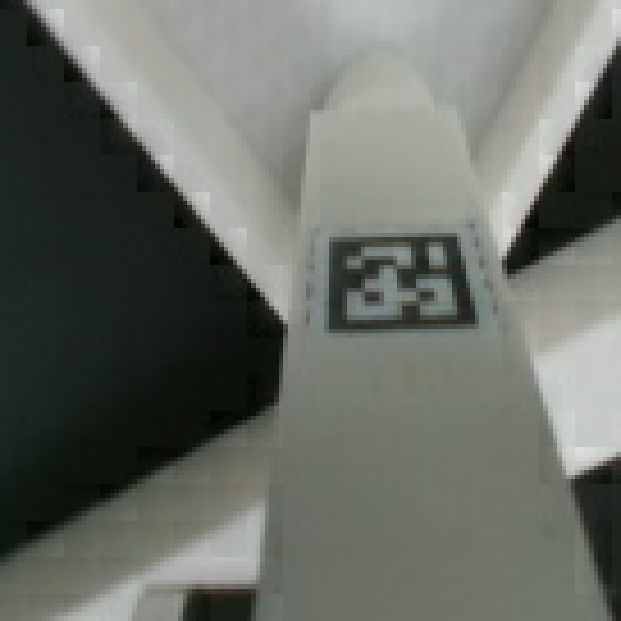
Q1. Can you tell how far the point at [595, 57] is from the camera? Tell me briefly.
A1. The point at [595, 57] sits 15.4 centimeters from the camera.

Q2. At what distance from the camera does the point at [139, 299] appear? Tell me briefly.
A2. The camera is separated from the point at [139, 299] by 20.1 centimeters.

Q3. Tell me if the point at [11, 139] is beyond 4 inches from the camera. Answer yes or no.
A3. Yes.

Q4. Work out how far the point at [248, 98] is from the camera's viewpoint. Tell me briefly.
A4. From where the picture was taken, the point at [248, 98] is about 18.5 centimeters away.

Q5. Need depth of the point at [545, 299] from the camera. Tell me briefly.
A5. The point at [545, 299] is at a depth of 17.9 centimeters.

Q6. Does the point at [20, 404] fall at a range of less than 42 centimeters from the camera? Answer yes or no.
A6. Yes.

